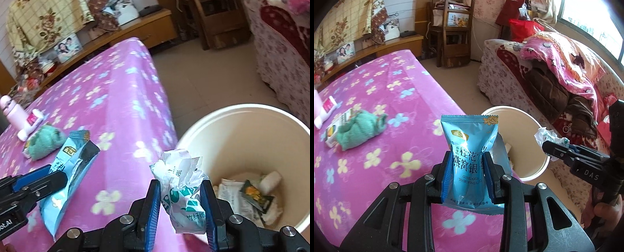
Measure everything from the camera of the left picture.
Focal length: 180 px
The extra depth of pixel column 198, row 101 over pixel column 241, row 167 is 49.2 cm.
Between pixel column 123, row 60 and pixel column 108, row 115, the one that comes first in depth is pixel column 108, row 115.
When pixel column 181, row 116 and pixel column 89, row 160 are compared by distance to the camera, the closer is pixel column 89, row 160.
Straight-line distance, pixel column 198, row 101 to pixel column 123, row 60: 53.2 cm.
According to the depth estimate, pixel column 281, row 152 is 30.7 cm from the camera.
